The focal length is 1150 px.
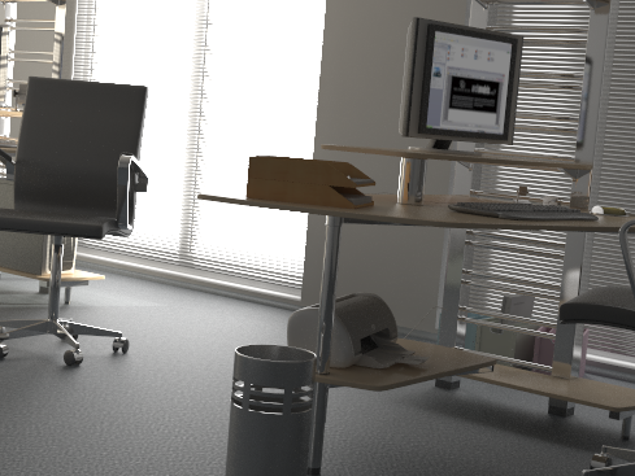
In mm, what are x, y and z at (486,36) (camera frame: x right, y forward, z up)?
(556, 3799, 663)

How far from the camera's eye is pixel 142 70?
6.75m

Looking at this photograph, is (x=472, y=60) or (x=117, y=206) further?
(x=117, y=206)

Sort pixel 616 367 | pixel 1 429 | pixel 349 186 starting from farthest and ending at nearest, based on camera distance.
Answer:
pixel 616 367
pixel 1 429
pixel 349 186

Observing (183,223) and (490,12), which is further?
(183,223)

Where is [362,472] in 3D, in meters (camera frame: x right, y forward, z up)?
(0.13, 3.20, -0.65)

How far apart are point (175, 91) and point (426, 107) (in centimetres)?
302

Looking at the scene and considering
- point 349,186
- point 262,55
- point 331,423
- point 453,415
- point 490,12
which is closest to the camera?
point 349,186

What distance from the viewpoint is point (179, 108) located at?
259 inches

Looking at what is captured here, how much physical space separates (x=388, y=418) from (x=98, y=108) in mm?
1746

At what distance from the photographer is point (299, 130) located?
19.9 feet

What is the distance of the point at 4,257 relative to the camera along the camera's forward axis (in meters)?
5.54

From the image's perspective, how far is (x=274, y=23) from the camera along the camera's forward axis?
6133mm

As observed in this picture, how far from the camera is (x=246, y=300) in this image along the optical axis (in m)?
6.03

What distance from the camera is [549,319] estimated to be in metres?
5.09

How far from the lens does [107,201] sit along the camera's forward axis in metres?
4.54

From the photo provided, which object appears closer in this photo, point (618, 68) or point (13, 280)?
point (618, 68)

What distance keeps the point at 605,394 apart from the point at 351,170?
1236 mm

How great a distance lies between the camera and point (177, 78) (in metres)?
6.40

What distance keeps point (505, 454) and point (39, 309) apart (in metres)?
2.58

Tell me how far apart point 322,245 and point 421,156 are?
7.68 ft

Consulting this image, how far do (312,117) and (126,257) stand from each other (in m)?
1.63

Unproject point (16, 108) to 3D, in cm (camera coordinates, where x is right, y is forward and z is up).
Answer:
(-146, 556, 63)
